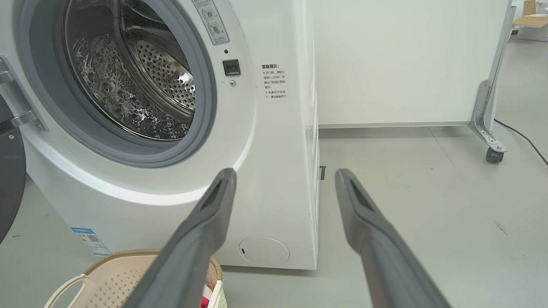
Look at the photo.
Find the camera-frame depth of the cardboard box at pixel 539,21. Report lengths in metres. 2.170 metres
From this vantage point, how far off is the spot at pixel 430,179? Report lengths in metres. 0.796 metres
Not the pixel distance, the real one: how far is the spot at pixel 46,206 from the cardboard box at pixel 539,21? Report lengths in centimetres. 373.5 centimetres
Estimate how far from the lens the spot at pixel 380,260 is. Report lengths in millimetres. 67 millimetres
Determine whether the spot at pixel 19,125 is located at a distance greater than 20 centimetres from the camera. yep
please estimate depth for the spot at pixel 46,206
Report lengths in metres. 0.926 metres
